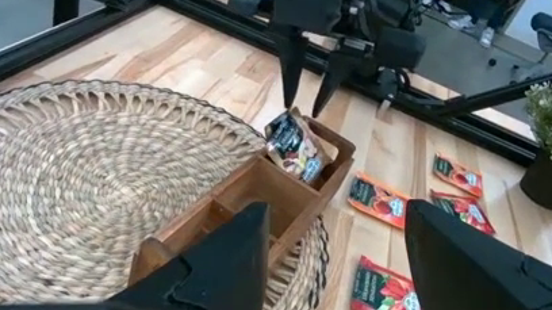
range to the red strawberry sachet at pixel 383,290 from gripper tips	333 millimetres
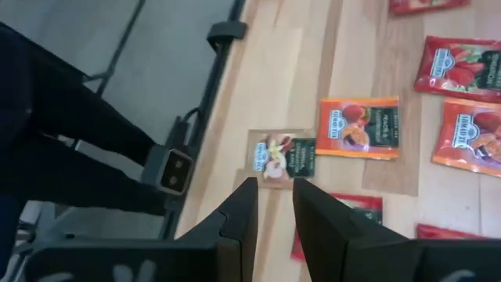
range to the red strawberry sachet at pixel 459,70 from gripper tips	249 millimetres
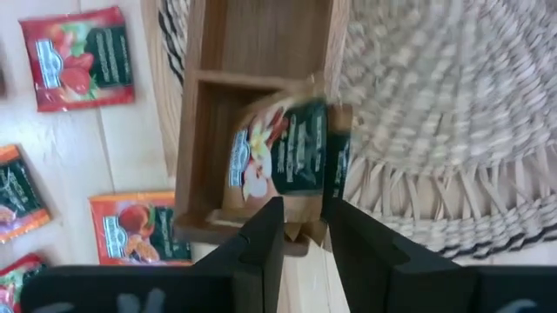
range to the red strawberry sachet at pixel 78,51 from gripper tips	201 millimetres
